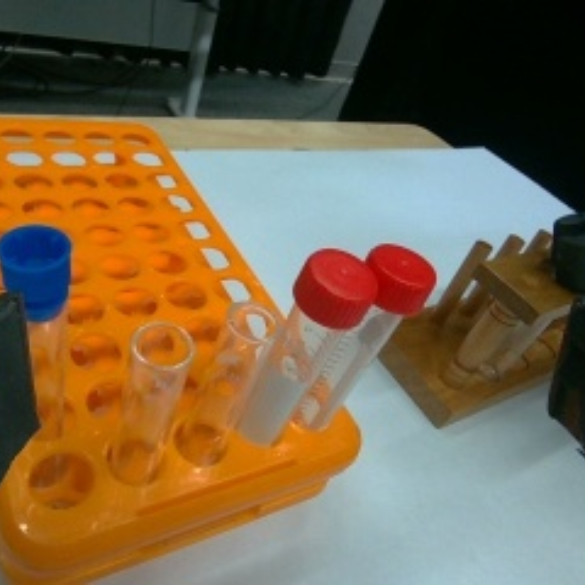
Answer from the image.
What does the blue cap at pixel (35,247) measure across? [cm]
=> Somewhere near 1.4 cm.
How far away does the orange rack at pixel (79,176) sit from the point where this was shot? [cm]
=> It's roughly 27.5 cm from the lens.
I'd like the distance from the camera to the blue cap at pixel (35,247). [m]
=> 0.124 m, roughly.
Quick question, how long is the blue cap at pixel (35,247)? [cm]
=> Roughly 2.2 cm at its longest.
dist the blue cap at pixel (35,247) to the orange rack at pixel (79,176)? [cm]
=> Looks like 16.4 cm.
